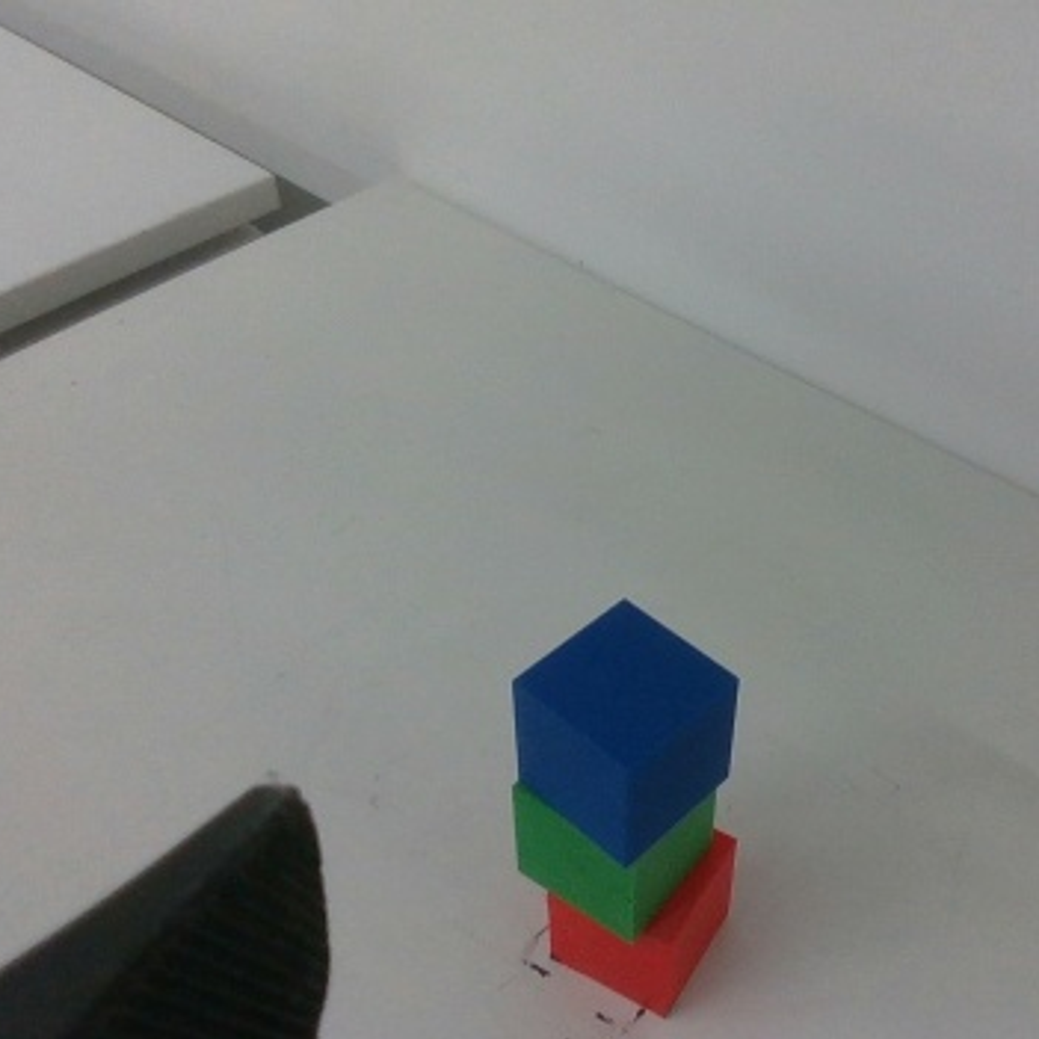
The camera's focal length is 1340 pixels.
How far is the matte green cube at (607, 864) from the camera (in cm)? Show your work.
True size ~ 5.8 cm
Edges: (519, 860), (690, 868)
Size in the image = sqrt((690 - 519)**2 + (868 - 860)**2) = 171 px
Depth = focal length * true size / size in the image = 1340 * 5.8 / 171 = 45.5 cm
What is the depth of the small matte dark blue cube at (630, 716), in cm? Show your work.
True size ~ 6.6 cm
Edges: (556, 807), (689, 644)
Size in the image = sqrt((689 - 556)**2 + (807 - 644)**2) = 210 px
Depth = focal length * true size / size in the image = 1340 * 6.6 / 210 = 42.1 cm
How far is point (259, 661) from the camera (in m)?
0.599
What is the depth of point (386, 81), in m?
0.892
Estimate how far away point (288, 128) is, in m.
0.999
